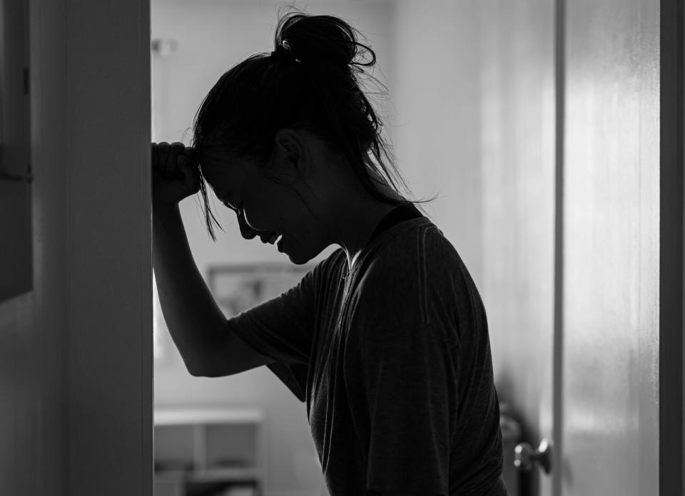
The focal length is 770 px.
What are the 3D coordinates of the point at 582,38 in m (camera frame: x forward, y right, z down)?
(1.20, 0.37, -0.33)

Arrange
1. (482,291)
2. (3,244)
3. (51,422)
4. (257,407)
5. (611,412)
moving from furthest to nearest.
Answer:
(257,407)
(482,291)
(611,412)
(51,422)
(3,244)

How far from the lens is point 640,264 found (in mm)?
958

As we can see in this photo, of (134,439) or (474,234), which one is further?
(474,234)

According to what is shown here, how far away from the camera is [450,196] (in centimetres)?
249

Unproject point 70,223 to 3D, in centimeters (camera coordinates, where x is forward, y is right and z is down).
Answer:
(67, -24, -2)

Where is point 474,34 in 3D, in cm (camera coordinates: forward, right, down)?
(215, 37, -60)

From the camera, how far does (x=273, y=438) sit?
373 centimetres

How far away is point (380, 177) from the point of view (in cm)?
81

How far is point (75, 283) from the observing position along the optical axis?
67 centimetres

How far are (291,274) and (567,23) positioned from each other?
254cm

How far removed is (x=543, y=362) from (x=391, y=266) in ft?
3.18

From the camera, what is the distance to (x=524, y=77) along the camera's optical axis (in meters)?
1.67

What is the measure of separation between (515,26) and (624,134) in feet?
2.71

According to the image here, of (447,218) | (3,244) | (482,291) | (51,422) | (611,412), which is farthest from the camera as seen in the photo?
(447,218)

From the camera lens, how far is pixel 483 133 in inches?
80.9

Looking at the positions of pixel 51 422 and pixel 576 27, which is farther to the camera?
pixel 576 27

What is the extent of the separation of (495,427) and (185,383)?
10.00ft

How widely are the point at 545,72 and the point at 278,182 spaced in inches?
35.0

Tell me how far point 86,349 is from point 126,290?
2.4 inches

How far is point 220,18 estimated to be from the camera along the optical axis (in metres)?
3.67

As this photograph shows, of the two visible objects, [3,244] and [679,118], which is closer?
[3,244]

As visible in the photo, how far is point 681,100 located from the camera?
2.83 feet
